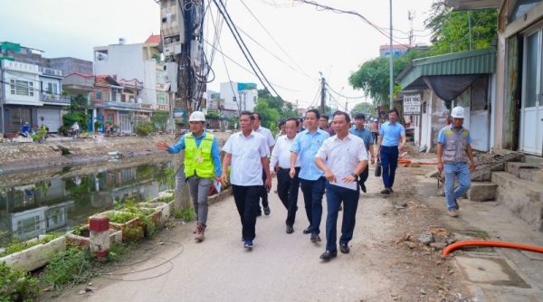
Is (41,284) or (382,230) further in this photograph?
(382,230)

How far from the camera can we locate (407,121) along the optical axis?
2644cm

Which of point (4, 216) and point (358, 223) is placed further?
point (4, 216)

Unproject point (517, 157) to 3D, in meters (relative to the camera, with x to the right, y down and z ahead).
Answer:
(4.54, 0.13, 7.09)

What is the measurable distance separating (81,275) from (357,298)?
286 cm

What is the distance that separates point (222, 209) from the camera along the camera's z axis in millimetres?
7316

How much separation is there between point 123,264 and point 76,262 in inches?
19.9

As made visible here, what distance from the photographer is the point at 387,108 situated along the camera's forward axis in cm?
2783

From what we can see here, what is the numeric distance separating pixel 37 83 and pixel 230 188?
33.2 metres

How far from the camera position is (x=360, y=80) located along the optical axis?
88.4 ft

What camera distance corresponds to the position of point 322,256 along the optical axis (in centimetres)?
431

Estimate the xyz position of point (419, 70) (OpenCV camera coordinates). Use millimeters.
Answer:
(3514, -1902, 9125)

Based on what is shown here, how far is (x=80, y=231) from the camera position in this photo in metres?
5.12

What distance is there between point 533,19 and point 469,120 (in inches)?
165

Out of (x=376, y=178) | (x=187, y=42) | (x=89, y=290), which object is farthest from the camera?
(x=376, y=178)

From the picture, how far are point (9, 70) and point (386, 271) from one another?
3686 cm

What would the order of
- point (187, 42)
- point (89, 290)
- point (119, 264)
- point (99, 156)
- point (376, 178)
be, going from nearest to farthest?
point (89, 290)
point (119, 264)
point (187, 42)
point (376, 178)
point (99, 156)

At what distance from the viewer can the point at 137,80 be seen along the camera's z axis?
49781 millimetres

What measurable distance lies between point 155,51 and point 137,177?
37.9 m

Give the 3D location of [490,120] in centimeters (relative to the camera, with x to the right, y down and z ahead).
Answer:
(518, -72, 911)

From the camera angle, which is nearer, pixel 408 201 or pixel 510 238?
pixel 510 238

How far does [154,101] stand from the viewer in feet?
171

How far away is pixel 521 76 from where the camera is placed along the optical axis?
7.46m
